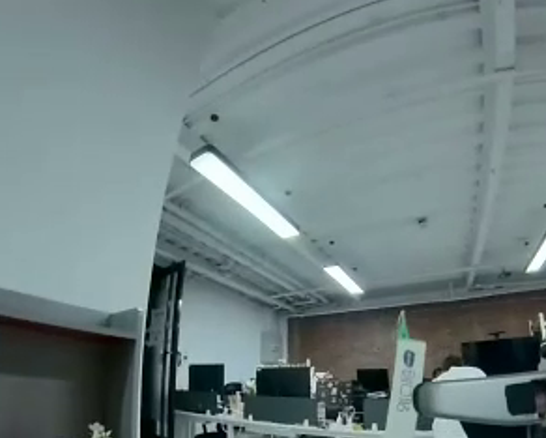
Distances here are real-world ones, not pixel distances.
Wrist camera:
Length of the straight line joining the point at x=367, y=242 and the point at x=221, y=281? about 2.13 meters
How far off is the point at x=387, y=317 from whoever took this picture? about 4.43 meters
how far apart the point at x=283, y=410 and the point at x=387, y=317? about 3.05 meters
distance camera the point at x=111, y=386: about 0.45 meters
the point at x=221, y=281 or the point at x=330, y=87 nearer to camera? the point at x=330, y=87
